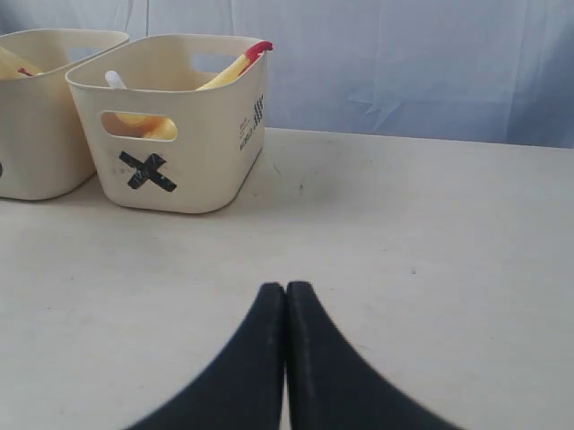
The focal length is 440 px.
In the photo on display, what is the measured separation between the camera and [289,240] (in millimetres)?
451

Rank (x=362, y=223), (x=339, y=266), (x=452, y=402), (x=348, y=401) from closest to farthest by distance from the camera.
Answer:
1. (x=348, y=401)
2. (x=452, y=402)
3. (x=339, y=266)
4. (x=362, y=223)

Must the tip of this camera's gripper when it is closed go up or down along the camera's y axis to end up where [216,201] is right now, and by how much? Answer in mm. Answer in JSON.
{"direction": "up", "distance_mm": 26}

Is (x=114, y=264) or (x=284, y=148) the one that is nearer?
(x=114, y=264)

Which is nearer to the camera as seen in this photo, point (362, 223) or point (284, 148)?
point (362, 223)

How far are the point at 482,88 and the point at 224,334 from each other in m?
0.602

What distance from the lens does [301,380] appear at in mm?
74

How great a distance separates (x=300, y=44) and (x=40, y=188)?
47.1 centimetres

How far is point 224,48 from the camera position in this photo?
62.1cm

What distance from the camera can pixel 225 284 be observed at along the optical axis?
0.396 meters

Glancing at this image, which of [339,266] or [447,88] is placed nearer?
[339,266]

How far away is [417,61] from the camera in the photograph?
0.732m

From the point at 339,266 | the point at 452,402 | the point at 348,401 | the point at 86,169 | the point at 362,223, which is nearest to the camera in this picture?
the point at 348,401

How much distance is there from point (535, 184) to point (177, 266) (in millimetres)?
437

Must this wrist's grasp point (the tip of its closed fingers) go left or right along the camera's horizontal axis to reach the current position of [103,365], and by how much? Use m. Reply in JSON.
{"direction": "left", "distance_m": 0.132}

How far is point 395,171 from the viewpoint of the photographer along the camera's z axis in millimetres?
579

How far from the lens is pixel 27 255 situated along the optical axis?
0.432m

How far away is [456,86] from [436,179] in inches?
10.13

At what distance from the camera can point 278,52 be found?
30.78 inches

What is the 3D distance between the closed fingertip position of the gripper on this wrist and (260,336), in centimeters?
3.3

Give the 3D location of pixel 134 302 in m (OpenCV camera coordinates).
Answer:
(-0.129, 0.091, 0.378)

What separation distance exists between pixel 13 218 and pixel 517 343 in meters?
0.504

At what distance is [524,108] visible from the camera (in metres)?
0.731

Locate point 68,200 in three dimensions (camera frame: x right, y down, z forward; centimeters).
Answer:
(-25.4, 0.5, 52.0)

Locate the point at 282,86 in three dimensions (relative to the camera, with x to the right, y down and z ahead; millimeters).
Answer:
(-7, -201, 811)

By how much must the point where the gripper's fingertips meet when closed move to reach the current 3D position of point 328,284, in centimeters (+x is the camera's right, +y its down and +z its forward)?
(3.9, 4.8, 27.5)
